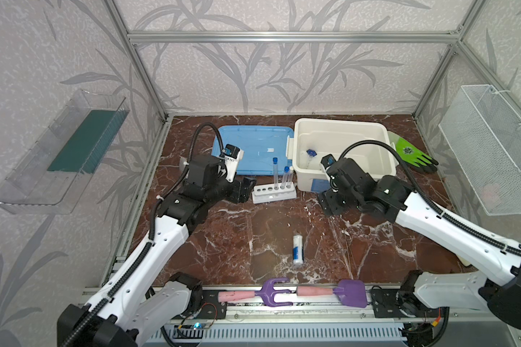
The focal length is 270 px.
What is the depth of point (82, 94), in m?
0.776
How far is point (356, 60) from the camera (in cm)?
108.4
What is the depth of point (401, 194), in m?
0.513
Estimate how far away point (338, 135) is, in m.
1.019
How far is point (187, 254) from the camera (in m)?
0.855
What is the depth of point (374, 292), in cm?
77.1
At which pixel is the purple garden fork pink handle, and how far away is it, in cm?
(267, 292), 76.3 cm
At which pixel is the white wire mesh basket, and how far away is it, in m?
(504, 177), 0.784 m
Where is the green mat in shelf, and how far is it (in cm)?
(94, 136), 67.2 cm
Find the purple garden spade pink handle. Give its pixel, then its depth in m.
(351, 293), 0.775 m
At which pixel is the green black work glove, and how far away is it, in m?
(407, 152), 1.094 m
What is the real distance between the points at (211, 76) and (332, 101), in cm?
55.7
